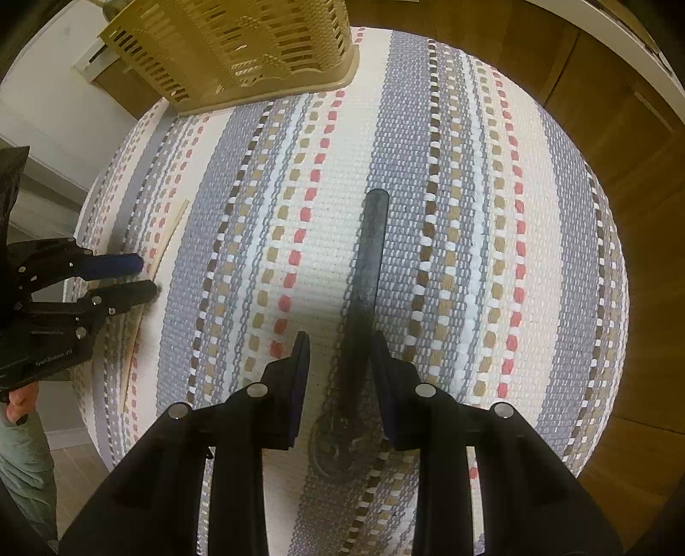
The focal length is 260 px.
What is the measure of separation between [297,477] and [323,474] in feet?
0.056

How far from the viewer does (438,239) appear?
0.431 feet

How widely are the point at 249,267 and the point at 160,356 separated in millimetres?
101

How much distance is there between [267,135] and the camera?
0.166 metres

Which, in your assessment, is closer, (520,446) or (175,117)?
(520,446)

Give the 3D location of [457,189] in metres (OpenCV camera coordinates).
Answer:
(0.066, -0.051, 0.134)

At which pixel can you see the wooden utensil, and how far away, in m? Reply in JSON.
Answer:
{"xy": [171, 231], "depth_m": 0.169}

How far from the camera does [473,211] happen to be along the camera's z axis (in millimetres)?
130

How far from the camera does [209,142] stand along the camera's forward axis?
179mm

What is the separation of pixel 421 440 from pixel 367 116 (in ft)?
0.589

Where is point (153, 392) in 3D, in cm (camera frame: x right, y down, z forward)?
(-14.5, 8.8, 15.1)

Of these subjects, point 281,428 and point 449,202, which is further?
point 449,202

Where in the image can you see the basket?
(240,47)

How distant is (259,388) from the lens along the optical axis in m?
0.080

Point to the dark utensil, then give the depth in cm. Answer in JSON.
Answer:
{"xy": [368, 265], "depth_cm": 13.6}

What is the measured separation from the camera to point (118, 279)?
17.5 centimetres

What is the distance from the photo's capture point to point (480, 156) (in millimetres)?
134

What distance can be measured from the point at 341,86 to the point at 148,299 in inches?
8.31

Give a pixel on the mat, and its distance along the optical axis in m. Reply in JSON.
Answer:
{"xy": [471, 214], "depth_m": 0.130}

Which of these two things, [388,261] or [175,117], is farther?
[175,117]

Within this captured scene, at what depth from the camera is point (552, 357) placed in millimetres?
107
